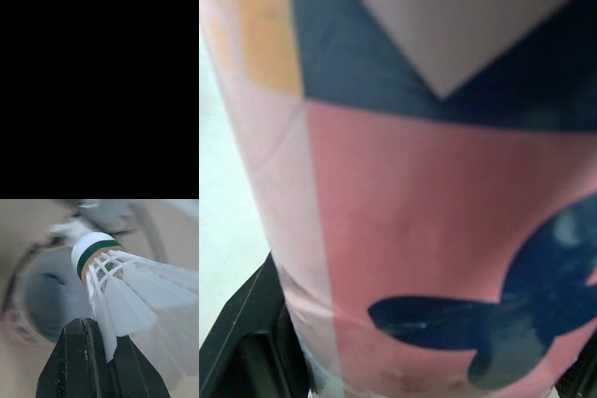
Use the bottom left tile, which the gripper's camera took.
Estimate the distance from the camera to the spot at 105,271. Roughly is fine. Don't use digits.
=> Nine centimetres
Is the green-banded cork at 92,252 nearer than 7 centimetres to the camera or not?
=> No
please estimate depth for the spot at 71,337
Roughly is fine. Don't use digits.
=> Seven centimetres
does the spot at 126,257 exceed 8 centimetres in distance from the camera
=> Yes
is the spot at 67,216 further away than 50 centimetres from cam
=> No
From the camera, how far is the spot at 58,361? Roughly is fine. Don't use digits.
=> Seven centimetres
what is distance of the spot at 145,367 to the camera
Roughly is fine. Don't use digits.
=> Seven centimetres
